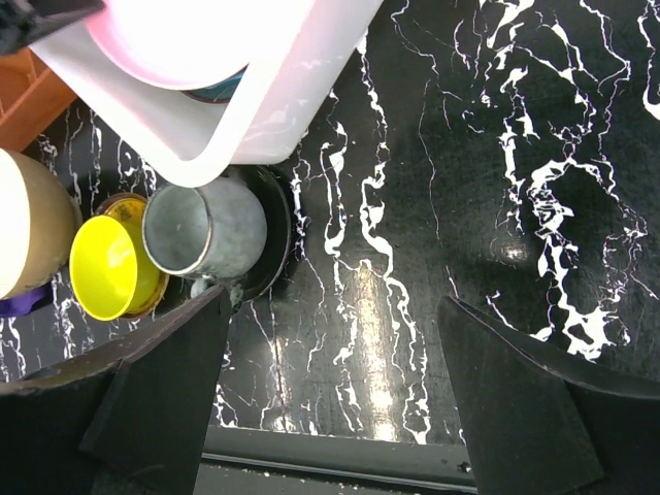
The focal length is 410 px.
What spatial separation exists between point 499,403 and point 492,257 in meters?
0.239

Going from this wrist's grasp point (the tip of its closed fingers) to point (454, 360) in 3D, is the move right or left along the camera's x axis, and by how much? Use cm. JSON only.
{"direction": "right", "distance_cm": 4.0}

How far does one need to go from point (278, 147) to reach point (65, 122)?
383mm

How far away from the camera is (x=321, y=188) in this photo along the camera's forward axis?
0.378m

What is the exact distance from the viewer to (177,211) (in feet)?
1.209

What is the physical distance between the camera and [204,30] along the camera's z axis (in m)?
0.371

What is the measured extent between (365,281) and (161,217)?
0.191m

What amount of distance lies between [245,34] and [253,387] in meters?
0.340

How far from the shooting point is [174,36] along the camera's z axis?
1.227ft

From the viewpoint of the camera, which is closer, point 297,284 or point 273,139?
point 273,139

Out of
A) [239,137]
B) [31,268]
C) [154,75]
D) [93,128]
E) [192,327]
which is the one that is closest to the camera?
[192,327]

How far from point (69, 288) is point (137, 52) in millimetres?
350

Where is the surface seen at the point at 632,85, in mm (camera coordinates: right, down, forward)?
(203, -114, 272)

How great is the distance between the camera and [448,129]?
32.6 centimetres

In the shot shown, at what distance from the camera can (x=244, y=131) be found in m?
0.268

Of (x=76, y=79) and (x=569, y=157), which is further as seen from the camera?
(x=76, y=79)

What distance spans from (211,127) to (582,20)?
31.3 centimetres

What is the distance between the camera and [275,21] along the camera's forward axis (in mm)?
247

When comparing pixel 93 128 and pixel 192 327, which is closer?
pixel 192 327

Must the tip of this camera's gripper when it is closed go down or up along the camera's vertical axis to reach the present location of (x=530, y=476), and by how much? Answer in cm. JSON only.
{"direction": "down", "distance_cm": 2.5}

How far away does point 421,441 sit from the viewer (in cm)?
34.0

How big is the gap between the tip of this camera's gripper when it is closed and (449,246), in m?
0.203

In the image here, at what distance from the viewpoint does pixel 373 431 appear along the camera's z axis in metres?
0.356

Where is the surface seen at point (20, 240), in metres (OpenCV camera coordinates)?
(-0.424, -0.015, 0.539)

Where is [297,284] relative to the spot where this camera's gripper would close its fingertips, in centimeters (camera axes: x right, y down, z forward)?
(-3.4, 1.2, 24.2)

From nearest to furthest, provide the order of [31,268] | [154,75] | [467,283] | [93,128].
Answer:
1. [467,283]
2. [154,75]
3. [31,268]
4. [93,128]

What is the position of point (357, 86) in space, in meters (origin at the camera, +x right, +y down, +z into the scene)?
(0.021, -0.148, 0.360)
